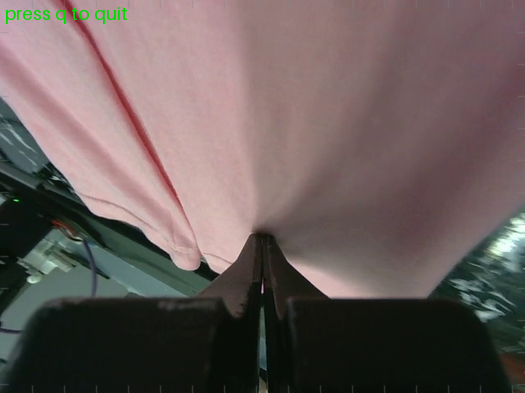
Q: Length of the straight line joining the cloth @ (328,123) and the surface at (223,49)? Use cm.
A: 3.3 cm
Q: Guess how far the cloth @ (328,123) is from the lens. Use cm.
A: 8.5 cm
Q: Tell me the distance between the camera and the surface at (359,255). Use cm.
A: 12.5 cm
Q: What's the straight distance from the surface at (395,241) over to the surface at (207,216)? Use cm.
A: 9.4 cm
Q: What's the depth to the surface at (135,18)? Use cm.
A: 9.0 cm
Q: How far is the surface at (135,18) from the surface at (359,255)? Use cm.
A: 10.9 cm
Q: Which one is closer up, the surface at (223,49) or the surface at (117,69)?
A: the surface at (223,49)
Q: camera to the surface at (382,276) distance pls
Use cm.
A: 12.7 cm
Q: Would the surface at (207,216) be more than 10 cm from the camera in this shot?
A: yes
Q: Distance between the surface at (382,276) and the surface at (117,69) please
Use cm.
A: 12.5 cm
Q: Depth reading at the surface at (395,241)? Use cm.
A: 10.8 cm
